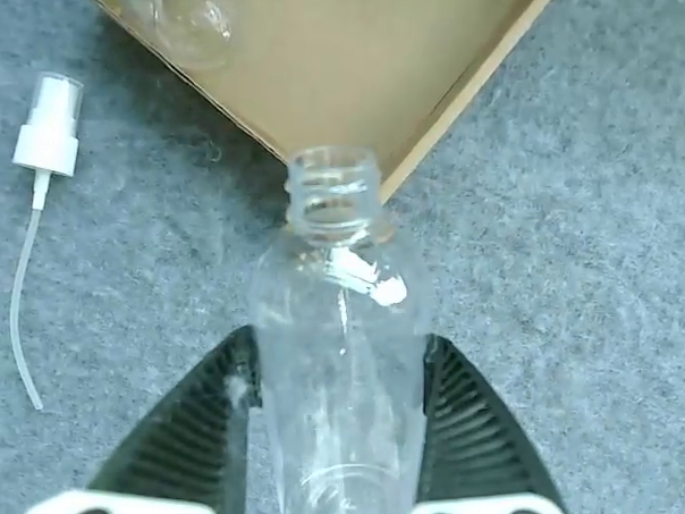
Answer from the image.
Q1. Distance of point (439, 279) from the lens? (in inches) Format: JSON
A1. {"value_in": 9.7}

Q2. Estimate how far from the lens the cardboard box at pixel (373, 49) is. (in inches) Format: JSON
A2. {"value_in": 9.3}

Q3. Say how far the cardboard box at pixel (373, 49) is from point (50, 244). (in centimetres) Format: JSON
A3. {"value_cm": 17.2}

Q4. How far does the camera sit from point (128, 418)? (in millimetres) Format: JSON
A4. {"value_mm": 241}

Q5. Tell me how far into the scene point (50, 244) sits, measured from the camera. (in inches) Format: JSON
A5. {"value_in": 9.2}

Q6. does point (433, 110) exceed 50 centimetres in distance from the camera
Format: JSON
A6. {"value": false}

